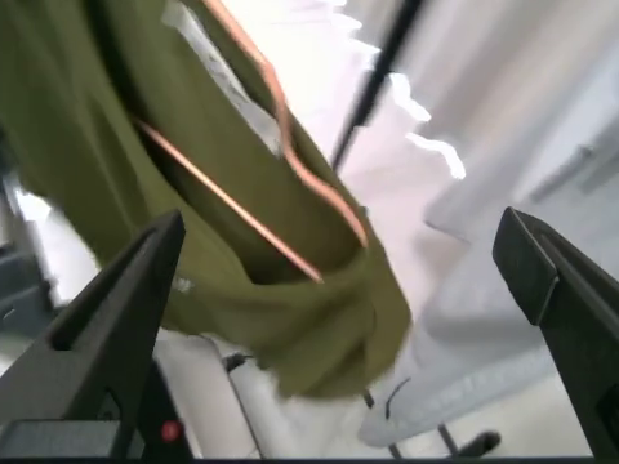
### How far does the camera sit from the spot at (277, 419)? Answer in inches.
about 38.8 inches

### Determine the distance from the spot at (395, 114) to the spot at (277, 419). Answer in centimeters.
about 116.8 centimeters

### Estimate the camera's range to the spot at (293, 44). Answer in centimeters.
about 167.4 centimeters

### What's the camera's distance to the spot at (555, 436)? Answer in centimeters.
about 112.7 centimeters

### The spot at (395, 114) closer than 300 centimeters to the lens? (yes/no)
yes

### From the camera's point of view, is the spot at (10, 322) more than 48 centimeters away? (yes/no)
no

